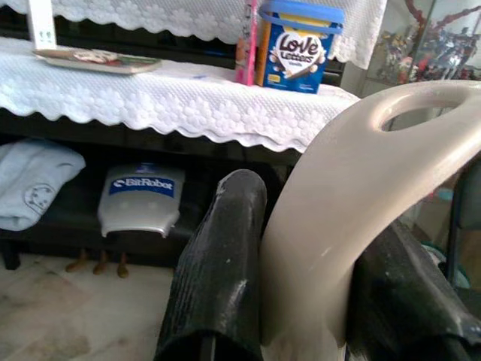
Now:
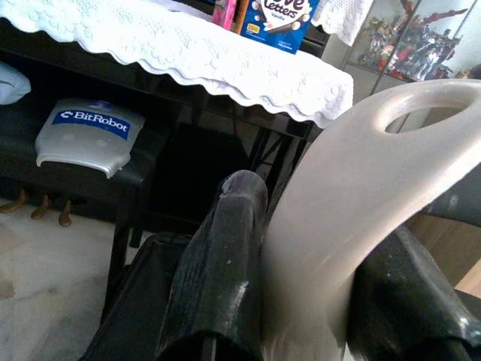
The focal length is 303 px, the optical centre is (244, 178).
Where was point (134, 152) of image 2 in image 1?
[182, 207]
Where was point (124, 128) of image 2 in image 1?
[169, 186]
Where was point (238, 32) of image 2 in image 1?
[261, 84]
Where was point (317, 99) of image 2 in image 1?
hidden
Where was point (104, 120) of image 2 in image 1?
[152, 183]
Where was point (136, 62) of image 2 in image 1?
[175, 130]
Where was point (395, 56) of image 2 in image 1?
[415, 67]
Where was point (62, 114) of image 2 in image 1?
[115, 183]
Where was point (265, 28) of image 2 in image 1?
[285, 76]
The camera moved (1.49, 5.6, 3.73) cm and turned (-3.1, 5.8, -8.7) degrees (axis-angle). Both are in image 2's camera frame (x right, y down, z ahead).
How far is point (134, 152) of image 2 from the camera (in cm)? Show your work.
Match in image 1: (182, 207)
Lens distortion: small
Corrected for the turn = (182, 207) rotated by (3.1, -5.8, 8.7) degrees = (147, 179)
Disparity in y = 179 - 152 = 27 px
Pixels from centre = 179 - 178 = 1 px
Depth = (focal length · move down - pixels from centre · move ahead) / disparity = (303 · 5.6 - 1 · 3.73) / 27 = (1696.8 - 3.73) / 27 = 1693.07 / 27 = 62.7 cm
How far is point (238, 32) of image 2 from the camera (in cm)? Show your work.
Match in image 1: (261, 84)
Lens distortion: small
Corrected for the turn = (261, 84) rotated by (3.1, -5.8, 8.7) degrees = (246, 67)
Disparity in y = 67 - 32 = 35 px
Pixels from centre = 67 - 178 = -111 px
Depth = (focal length · move down - pixels from centre · move ahead) / disparity = (303 · 5.6 - (-111) · 3.73) / 35 = (1696.8 - (-414.03)) / 35 = 2110.83 / 35 = 60.3 cm
